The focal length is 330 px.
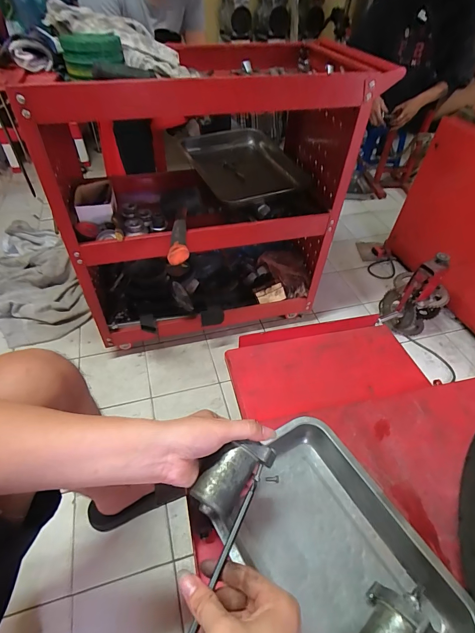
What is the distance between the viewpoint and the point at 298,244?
3.620 feet

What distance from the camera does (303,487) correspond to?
469 mm

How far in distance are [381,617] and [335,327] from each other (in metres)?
0.475

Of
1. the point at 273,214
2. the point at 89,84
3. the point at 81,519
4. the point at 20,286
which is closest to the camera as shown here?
the point at 89,84

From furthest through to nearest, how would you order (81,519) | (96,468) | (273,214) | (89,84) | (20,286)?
(20,286) → (273,214) → (81,519) → (89,84) → (96,468)

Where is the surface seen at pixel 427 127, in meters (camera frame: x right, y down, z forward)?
(0.975, -0.959, 1.745)

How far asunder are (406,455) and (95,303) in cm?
77.9

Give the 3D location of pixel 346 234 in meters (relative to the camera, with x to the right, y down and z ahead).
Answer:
(0.497, -0.368, 1.523)

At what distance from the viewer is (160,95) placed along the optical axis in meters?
0.568

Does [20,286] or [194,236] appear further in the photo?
[20,286]

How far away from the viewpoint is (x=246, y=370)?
0.620 m

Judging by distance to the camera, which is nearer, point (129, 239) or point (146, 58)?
point (146, 58)

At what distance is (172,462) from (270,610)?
14.7 centimetres

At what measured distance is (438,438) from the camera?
21.00 inches

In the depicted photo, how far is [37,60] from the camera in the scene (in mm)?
580

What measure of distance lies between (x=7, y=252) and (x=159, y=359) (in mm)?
819

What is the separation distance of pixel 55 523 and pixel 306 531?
58.1cm

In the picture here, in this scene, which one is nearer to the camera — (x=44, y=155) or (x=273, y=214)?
(x=44, y=155)

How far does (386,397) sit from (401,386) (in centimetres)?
4.7

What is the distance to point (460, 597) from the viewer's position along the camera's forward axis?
0.356m

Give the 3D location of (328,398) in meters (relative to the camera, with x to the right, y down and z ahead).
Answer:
(0.161, 0.146, 0.579)

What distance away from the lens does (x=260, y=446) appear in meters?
0.364

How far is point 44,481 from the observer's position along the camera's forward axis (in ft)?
0.980
